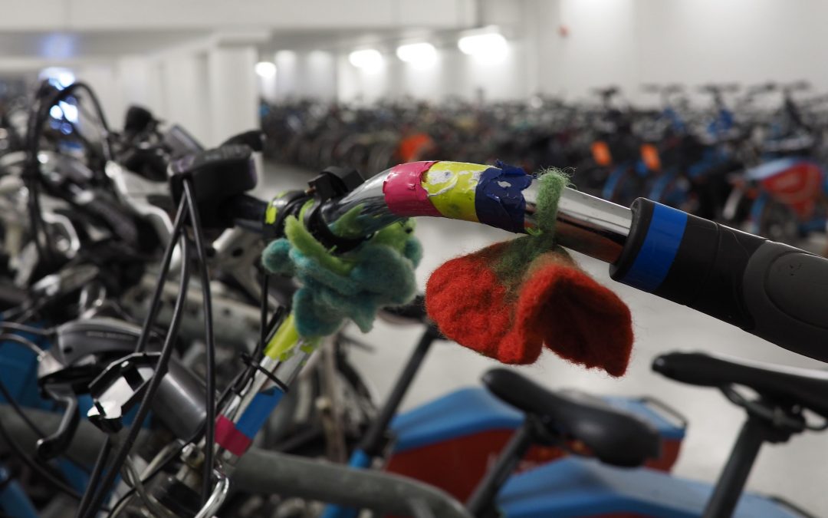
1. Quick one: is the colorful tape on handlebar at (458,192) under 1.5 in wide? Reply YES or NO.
YES
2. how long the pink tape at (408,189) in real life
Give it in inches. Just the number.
0.9
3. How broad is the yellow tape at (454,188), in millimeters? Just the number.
26
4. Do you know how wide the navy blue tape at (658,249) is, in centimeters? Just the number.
1.3
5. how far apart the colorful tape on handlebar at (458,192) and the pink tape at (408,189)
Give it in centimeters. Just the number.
3.0
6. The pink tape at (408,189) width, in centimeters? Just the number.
1.6
